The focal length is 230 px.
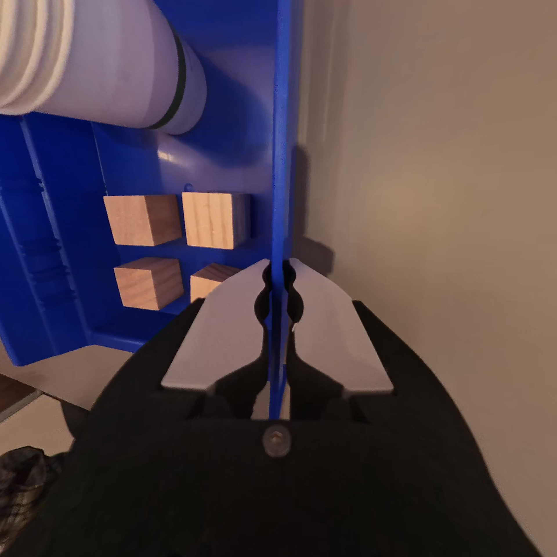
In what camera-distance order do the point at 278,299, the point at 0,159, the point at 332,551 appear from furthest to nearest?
the point at 0,159 → the point at 278,299 → the point at 332,551

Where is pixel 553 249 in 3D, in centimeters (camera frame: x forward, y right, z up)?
(15.9, 18.7, 1.9)

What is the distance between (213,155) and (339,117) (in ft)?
0.32

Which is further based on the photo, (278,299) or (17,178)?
(17,178)

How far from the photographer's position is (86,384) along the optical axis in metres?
0.35

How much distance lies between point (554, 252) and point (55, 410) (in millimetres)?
2696

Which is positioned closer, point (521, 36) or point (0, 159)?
point (521, 36)

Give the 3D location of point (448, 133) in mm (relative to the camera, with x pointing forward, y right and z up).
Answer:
(153, 111, 95)

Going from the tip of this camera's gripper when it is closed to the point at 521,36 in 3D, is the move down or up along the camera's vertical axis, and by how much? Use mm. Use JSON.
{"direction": "up", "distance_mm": 126}

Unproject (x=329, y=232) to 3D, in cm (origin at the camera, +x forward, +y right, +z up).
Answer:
(19.2, 4.2, 3.8)

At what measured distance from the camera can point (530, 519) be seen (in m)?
0.23

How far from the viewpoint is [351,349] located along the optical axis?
0.07m

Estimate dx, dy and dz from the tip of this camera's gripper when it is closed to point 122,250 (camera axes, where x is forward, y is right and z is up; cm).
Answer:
(9.7, -16.1, 2.0)

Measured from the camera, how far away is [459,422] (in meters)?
0.06

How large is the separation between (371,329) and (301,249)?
0.13 metres

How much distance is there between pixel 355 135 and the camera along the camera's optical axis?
0.543 feet

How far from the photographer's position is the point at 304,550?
0.04m

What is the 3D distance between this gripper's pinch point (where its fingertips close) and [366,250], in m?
0.09

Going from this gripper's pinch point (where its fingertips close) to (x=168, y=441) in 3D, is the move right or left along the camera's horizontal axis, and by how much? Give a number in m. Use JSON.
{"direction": "left", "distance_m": 0.023}

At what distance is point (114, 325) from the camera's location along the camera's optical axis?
23.8 centimetres

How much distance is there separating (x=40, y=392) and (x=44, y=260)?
2549 mm

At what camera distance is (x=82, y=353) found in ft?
1.07

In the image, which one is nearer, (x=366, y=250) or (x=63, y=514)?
(x=63, y=514)

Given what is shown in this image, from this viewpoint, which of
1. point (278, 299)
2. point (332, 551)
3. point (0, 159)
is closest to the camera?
point (332, 551)

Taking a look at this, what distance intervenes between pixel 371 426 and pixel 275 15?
0.741 feet

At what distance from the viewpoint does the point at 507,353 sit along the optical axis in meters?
0.19
